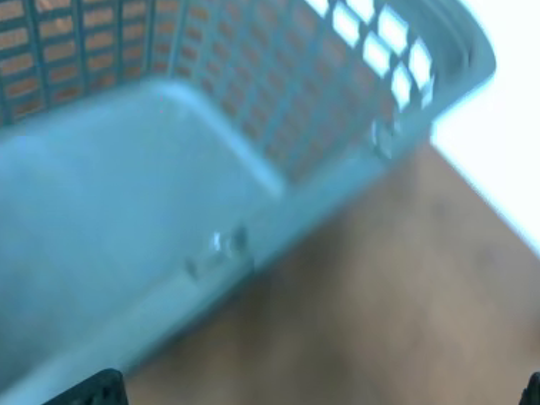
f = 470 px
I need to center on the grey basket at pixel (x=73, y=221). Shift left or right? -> left
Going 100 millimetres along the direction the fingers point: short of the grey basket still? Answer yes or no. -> yes
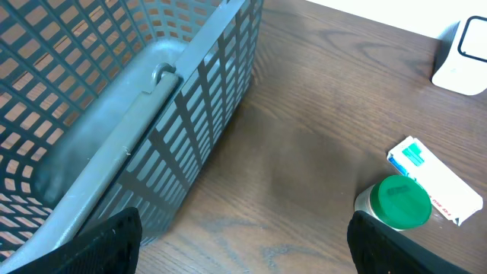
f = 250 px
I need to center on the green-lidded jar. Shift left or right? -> right
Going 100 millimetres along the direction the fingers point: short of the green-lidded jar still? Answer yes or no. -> yes
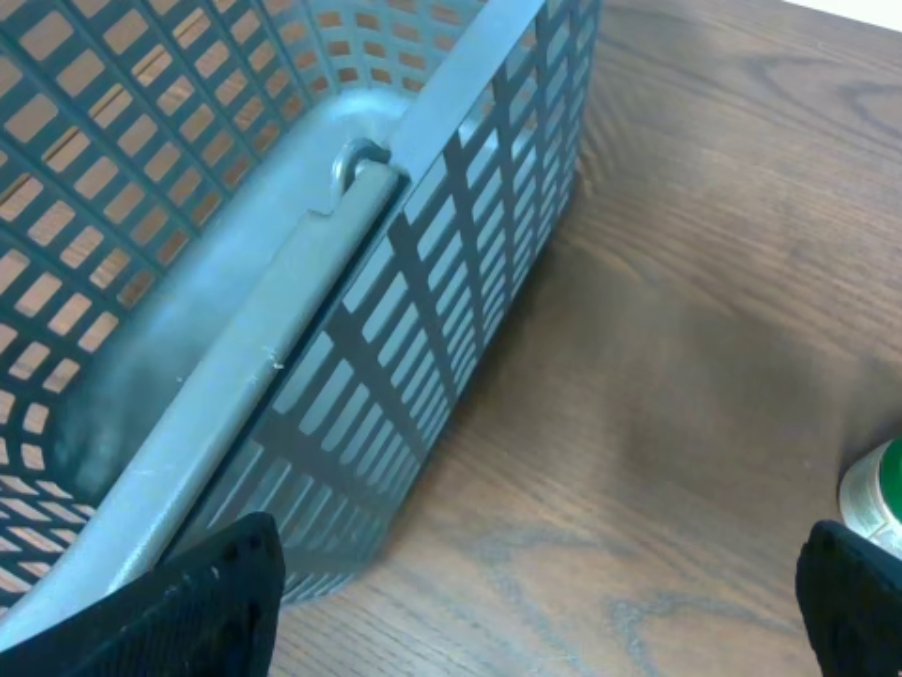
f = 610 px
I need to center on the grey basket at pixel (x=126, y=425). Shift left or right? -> left
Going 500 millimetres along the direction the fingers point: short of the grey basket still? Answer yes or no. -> no
